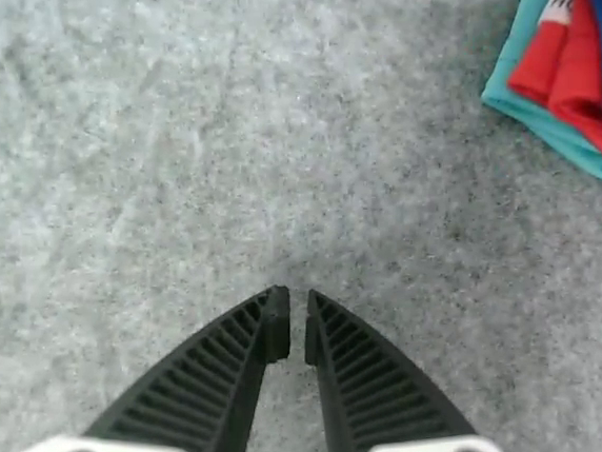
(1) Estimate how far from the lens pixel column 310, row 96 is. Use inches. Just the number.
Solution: 5.5
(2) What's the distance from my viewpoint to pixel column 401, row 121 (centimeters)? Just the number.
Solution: 13.8
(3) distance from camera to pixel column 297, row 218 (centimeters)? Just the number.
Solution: 13.7
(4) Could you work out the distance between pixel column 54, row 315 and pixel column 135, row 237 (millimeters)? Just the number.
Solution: 31
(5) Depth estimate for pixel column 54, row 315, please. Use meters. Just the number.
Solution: 0.136
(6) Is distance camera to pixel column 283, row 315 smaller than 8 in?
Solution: Yes.
